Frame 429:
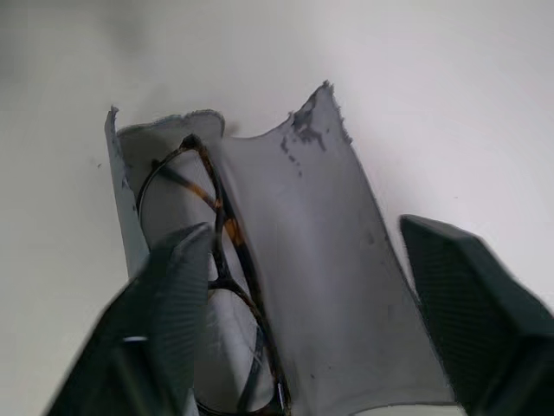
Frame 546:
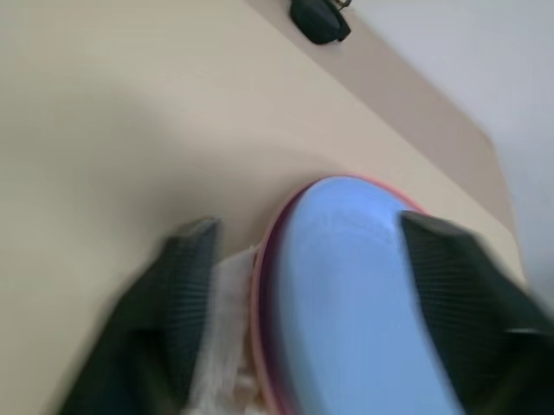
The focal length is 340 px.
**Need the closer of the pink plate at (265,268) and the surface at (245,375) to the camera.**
surface at (245,375)

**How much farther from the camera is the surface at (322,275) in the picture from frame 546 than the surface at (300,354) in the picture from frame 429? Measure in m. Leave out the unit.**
0.030

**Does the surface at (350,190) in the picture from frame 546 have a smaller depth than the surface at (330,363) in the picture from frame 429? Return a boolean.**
False

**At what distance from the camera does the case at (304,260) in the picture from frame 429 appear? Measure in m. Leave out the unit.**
0.183

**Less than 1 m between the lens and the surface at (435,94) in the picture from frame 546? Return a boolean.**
True

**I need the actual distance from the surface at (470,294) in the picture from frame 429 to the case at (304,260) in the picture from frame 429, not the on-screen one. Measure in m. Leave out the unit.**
0.118

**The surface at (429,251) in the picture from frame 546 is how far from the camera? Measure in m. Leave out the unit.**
0.085

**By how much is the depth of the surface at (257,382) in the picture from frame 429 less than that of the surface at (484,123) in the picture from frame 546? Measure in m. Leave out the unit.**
0.412

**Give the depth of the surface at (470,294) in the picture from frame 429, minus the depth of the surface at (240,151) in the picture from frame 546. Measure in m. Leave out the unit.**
-0.162

